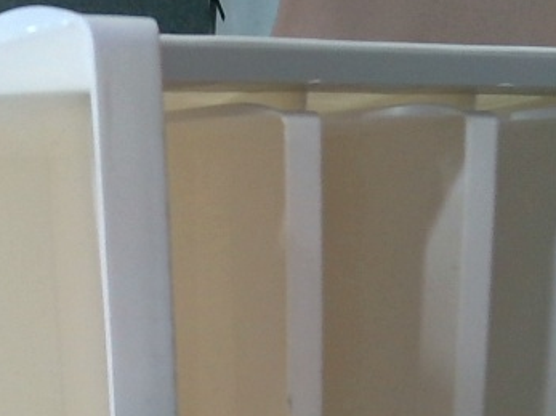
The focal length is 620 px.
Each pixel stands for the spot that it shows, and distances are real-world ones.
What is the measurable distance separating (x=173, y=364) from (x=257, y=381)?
0.375 feet

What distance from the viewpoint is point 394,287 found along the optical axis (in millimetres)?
268

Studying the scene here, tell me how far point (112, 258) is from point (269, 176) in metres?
0.099

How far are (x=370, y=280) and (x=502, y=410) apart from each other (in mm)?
93

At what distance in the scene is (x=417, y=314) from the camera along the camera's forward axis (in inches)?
9.98

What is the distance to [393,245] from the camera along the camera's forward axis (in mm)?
267

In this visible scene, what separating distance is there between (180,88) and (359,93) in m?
0.061

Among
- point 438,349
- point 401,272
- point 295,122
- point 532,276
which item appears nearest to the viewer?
point 295,122

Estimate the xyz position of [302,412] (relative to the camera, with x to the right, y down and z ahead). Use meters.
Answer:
(0.008, 0.068, 0.203)

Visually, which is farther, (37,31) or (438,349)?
(438,349)

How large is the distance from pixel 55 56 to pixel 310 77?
0.083 metres

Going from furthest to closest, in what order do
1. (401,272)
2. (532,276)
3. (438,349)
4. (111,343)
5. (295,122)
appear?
(532,276), (401,272), (438,349), (295,122), (111,343)

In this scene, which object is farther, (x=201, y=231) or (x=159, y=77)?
(x=201, y=231)

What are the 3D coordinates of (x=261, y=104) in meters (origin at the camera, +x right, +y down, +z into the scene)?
(-0.006, -0.031, 0.198)

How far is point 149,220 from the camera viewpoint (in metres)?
0.112

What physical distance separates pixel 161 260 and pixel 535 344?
0.224 metres

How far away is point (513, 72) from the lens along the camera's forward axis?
0.218m

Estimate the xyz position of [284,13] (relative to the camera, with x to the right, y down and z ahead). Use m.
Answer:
(0.003, -0.179, 0.609)

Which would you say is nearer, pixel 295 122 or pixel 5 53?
pixel 5 53

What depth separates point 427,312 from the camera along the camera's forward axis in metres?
0.248

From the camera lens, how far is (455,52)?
0.208m

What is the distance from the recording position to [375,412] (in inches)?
11.01

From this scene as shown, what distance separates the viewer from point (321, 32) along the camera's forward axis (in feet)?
1.764
